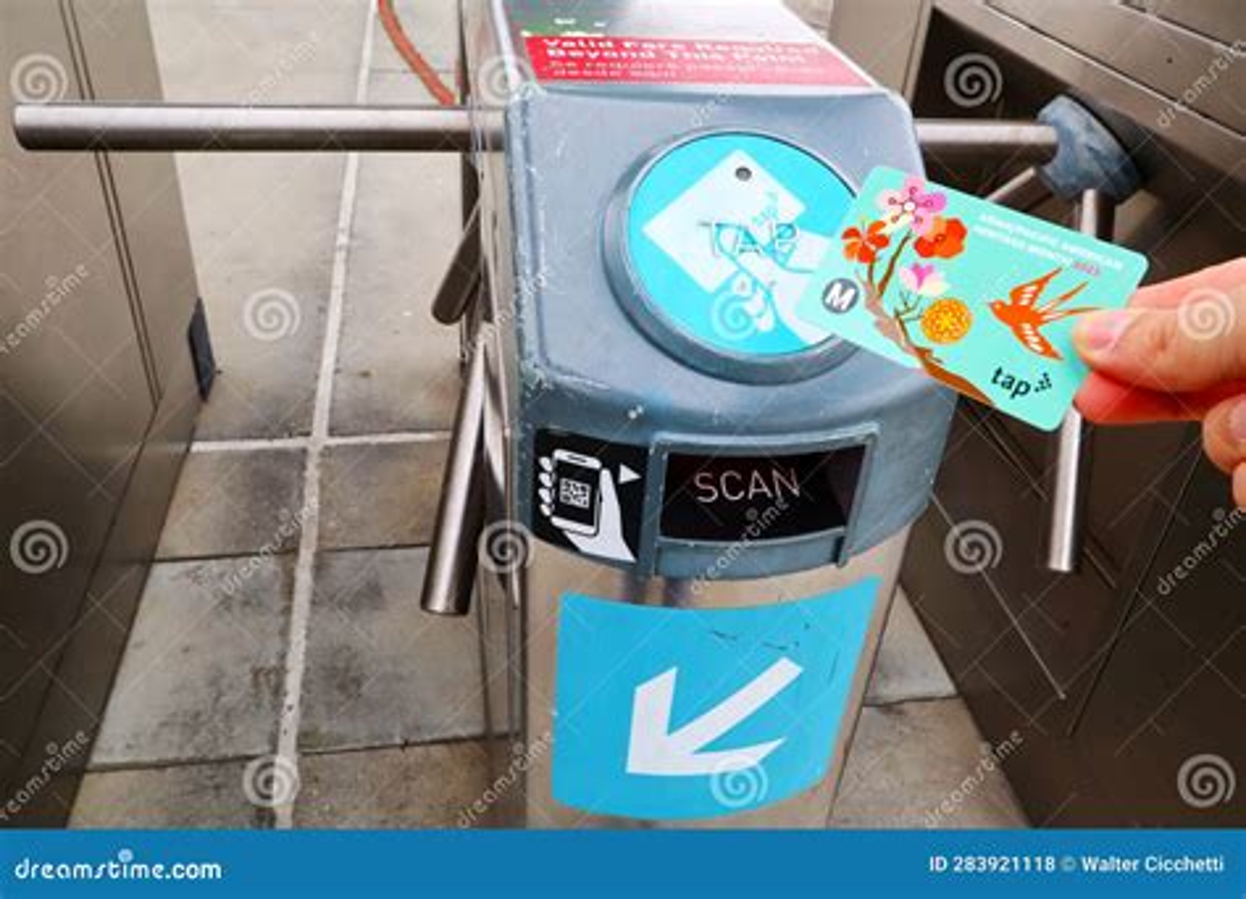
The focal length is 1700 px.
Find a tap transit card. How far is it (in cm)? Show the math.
Pixel: (968, 293)
Opposite edges: (829, 253), (1121, 306)
Apparent size = √((1121 − 829)² + (306 − 253)²) = 297 px
Actual size ≈ 8.3 cm
Distance = focal length × actual size / apparent size = 1700 × 8.3 / 297 = 47.5 cm
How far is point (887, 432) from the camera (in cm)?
52.1
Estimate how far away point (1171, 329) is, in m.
0.465
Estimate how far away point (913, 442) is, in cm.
53.3
